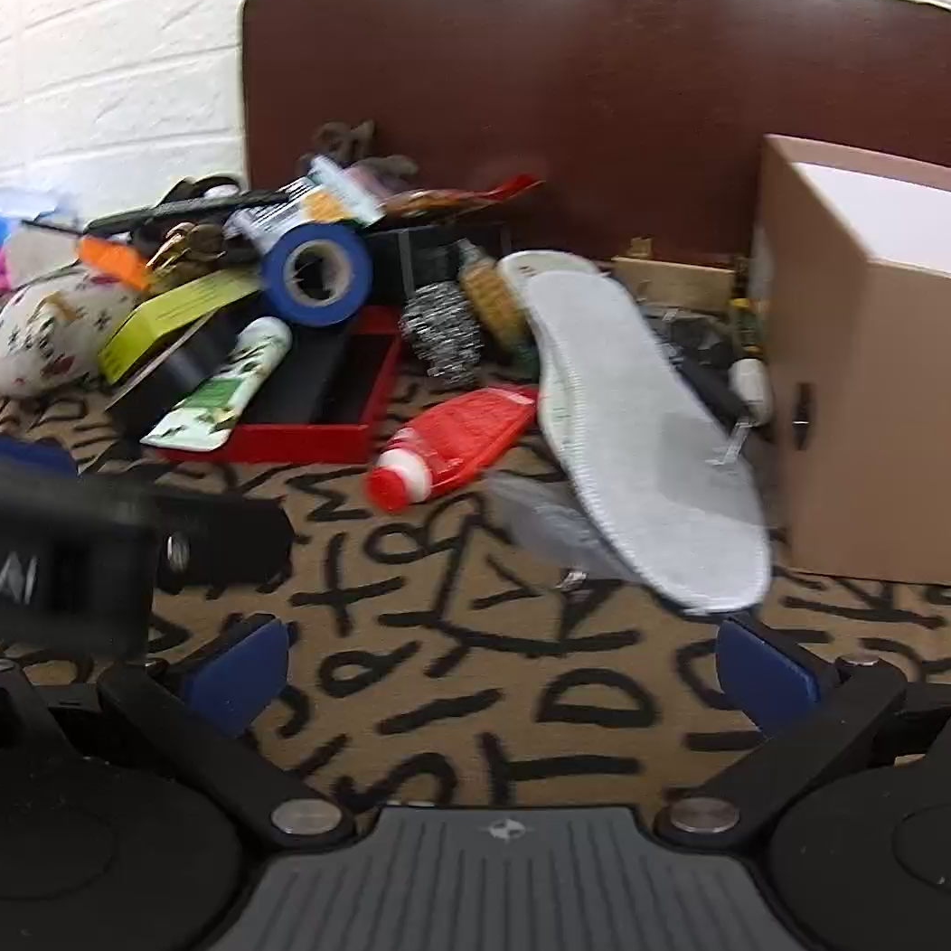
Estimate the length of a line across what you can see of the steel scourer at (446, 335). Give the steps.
Physical span ≈ 3.5 cm
Endpoints: (415, 352), (477, 320)
Span in the image = √((477 − 415)² + (352 − 320)²) = 70 px
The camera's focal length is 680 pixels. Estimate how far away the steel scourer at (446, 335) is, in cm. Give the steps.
Distance = focal length × physical span / span in the image = 680 × 3.5 / 70 = 34.0 cm
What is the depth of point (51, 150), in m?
0.537
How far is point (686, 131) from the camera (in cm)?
40.3
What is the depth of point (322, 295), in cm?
35.9
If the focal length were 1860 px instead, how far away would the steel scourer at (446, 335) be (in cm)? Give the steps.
Distance = focal length × physical span / span in the image = 1860 × 3.5 / 70 = 93.0 cm
